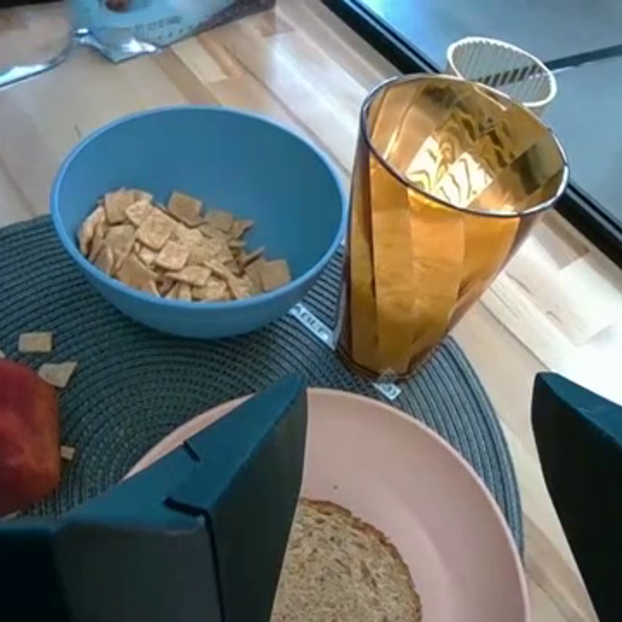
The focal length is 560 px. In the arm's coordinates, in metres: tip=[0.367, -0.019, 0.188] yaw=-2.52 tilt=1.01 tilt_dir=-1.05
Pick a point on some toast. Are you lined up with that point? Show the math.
Toast: pixel (346, 584)
Spot straight below the gripper: (336, 595)
Offset right in the image: about 0.004 m
Offset up in the image: about 0.004 m
Image right, in the arm's axes = (cos(yaw), sin(yaw)) = (cos(-2.52), sin(-2.52)) = (-0.813, -0.582)
Image up, in the arm's axes = (-sin(yaw), cos(yaw)) = (0.582, -0.813)
Move = offset right * image right + offset up * image up = 0.004 * (-0.813, -0.582) + 0.004 * (0.582, -0.813) = (-0.001, -0.006) m
Goal = tip + move = (0.367, -0.019) + (-0.001, -0.006) = (0.366, -0.025) m
Distance to move = sqrt((-0.001)^2 + (-0.006)^2) = 0.006 m
Lined up (within 0.02 m)? 0.006 < 0.02, so yes
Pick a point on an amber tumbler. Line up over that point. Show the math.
Amber tumbler: pixel (458, 165)
Spot straight below the gripper: (336, 595)
Offset right in the image: about 0.038 m
Offset up in the image: about 0.167 m
Image right, in the arm's axes = (cos(yaw), sin(yaw)) = (cos(-2.52), sin(-2.52)) = (-0.813, -0.582)
Image up, in the arm's axes = (-sin(yaw), cos(yaw)) = (0.582, -0.813)
Move = offset right * image right + offset up * image up = 0.038 * (-0.813, -0.582) + 0.167 * (0.582, -0.813) = (0.066, -0.158) m
Goal = tip + move = (0.367, -0.019) + (0.066, -0.158) = (0.433, -0.177) m
Distance to move = sqrt(0.066^2 + (-0.158)^2) = 0.171 m
Lined up to begin with (within 0.02 m)? 0.171 >= 0.02, so no
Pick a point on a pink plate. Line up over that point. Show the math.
Pink plate: pixel (386, 469)
Spot straight below the gripper: (336, 595)
Offset right in the image: about 0.023 m
Offset up in the image: about 0.062 m
Image right, in the arm's axes = (cos(yaw), sin(yaw)) = (cos(-2.52), sin(-2.52)) = (-0.813, -0.582)
Image up, in the arm's axes = (-sin(yaw), cos(yaw)) = (0.582, -0.813)
Move = offset right * image right + offset up * image up = 0.023 * (-0.813, -0.582) + 0.062 * (0.582, -0.813) = (0.017, -0.064) m
Goal = tip + move = (0.367, -0.019) + (0.017, -0.064) = (0.384, -0.083) m
Distance to move = sqrt(0.017^2 + (-0.064)^2) = 0.066 m
Lined up to begin with (within 0.02 m)? 0.066 >= 0.02, so no
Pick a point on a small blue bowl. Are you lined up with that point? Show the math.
Small blue bowl: pixel (216, 154)
Spot straight below the gripper: (336, 595)
Offset right in the image: about -0.093 m
Offset up in the image: about 0.241 m
Image right, in the arm's axes = (cos(yaw), sin(yaw)) = (cos(-2.52), sin(-2.52)) = (-0.813, -0.582)
Image up, in the arm's axes = (-sin(yaw), cos(yaw)) = (0.582, -0.813)
Move = offset right * image right + offset up * image up = -0.093 * (-0.813, -0.582) + 0.241 * (0.582, -0.813) = (0.216, -0.142) m
Goal = tip + move = (0.367, -0.019) + (0.216, -0.142) = (0.583, -0.161) m
Distance to move = sqrt(0.216^2 + (-0.142)^2) = 0.258 m
Lined up (within 0.02 m)? 0.258 >= 0.02, so no
